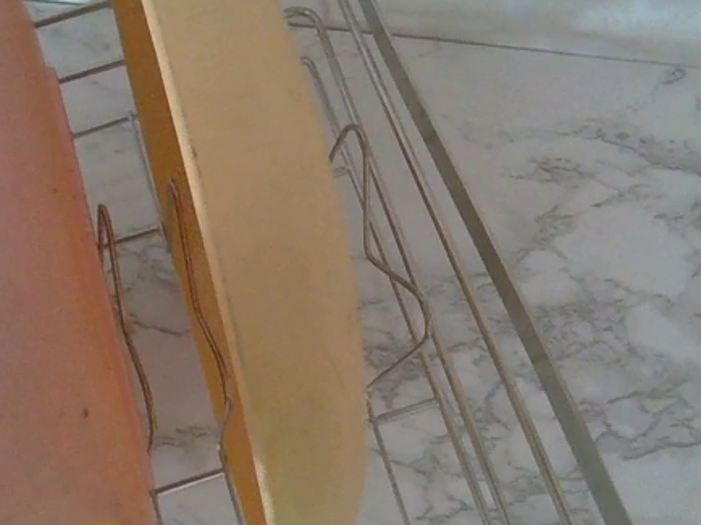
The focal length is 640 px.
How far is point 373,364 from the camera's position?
10.98 inches

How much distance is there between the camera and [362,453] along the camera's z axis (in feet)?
0.389

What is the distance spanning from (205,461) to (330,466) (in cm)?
17.6

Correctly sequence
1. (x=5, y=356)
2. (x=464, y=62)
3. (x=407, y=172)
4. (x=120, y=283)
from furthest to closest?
(x=464, y=62) > (x=407, y=172) > (x=120, y=283) > (x=5, y=356)

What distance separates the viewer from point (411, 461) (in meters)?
0.264

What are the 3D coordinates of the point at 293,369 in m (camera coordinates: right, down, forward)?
(-0.009, 0.016, 0.094)

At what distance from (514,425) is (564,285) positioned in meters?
0.068

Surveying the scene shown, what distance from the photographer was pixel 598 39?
0.327 metres

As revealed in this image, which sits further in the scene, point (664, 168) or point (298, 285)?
point (664, 168)

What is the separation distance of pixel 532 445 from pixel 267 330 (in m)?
0.205

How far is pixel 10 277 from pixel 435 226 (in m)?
0.223

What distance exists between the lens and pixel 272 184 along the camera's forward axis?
9.3 centimetres

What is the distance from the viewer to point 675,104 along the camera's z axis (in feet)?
1.070

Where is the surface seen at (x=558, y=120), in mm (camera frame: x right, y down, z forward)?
(101, -69, 323)

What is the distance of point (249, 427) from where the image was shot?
9.0 centimetres

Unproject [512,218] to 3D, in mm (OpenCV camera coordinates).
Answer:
(75, -20, 304)

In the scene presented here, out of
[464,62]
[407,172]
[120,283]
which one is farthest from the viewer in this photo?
[464,62]

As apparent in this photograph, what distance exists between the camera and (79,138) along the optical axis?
0.320 meters

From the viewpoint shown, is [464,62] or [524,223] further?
[464,62]

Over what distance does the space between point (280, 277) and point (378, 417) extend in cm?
19.0

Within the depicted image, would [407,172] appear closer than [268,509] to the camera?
No

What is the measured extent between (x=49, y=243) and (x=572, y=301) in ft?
0.785

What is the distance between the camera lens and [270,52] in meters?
0.102
